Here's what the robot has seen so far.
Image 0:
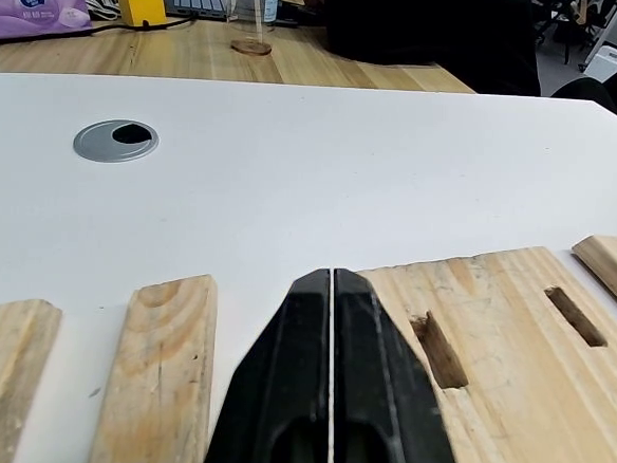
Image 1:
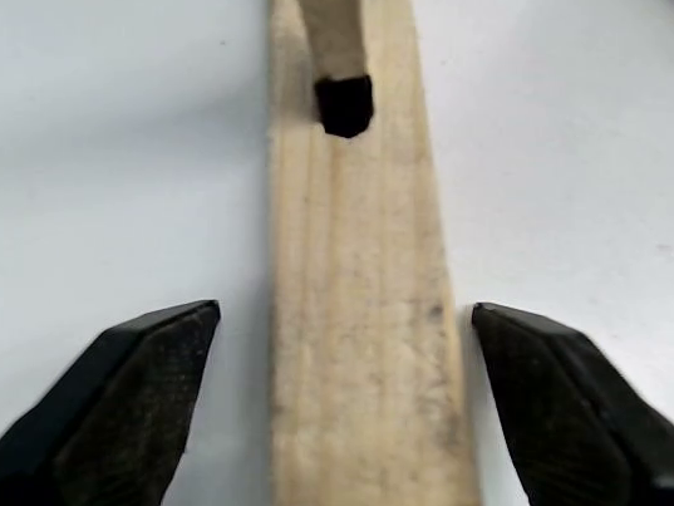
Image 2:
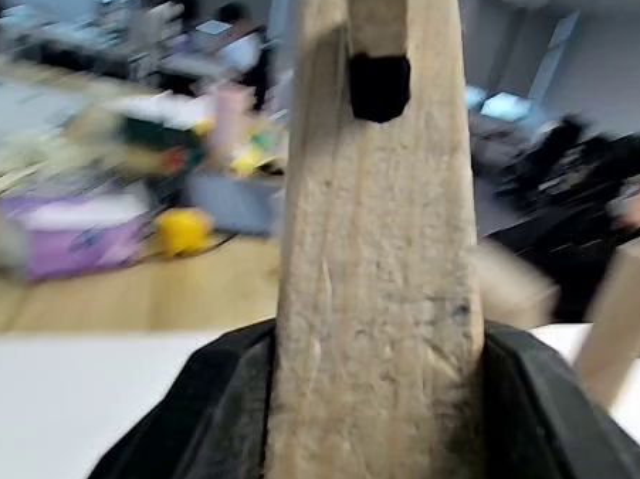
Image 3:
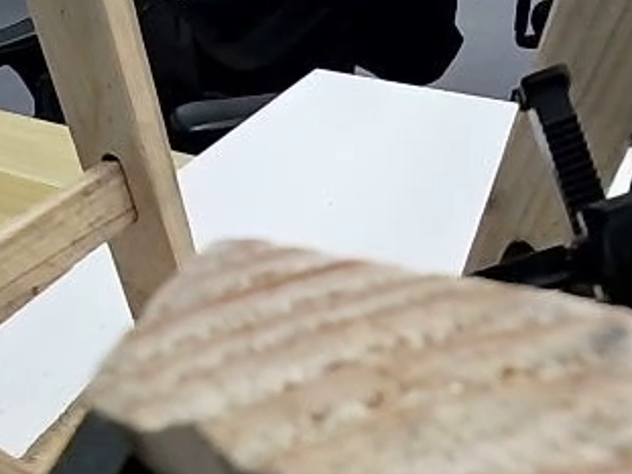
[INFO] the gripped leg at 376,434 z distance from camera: 55 mm
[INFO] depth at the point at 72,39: 202 mm
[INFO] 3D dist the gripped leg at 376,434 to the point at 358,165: 460 mm
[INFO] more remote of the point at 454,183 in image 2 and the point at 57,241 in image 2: the point at 57,241 in image 2
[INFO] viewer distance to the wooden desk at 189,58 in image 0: 457 mm
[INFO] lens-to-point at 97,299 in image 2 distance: 535 mm
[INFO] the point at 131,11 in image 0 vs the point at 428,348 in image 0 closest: the point at 428,348 in image 0
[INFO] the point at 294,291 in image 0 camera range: 80 mm
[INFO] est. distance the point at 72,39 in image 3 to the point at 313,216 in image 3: 268 mm
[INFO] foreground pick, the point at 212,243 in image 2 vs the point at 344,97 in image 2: the point at 344,97 in image 2
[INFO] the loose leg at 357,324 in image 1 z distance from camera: 79 mm
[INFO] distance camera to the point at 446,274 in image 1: 84 mm
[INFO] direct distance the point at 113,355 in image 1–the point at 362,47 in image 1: 75 mm
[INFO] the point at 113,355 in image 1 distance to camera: 62 mm
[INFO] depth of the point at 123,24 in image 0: 508 mm
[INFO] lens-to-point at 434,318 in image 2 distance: 78 mm
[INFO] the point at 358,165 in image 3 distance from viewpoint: 509 mm
